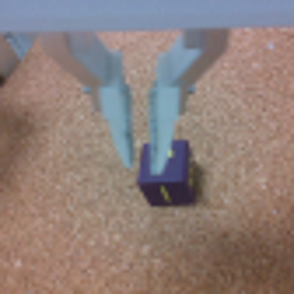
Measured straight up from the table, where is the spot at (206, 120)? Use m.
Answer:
Its height is 0.000 meters.
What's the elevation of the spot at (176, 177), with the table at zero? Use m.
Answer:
It's 0.038 meters up.
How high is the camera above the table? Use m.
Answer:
It's 0.239 meters up.
